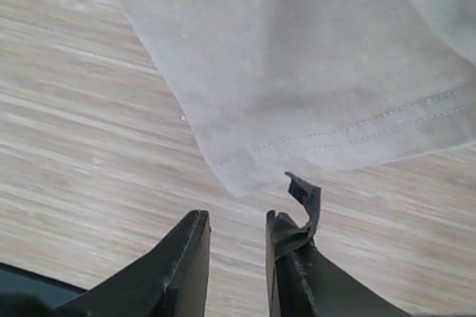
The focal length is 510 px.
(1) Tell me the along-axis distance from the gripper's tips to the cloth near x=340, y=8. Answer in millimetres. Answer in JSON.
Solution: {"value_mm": 79}
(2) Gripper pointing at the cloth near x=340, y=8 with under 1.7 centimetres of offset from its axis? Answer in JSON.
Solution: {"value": false}
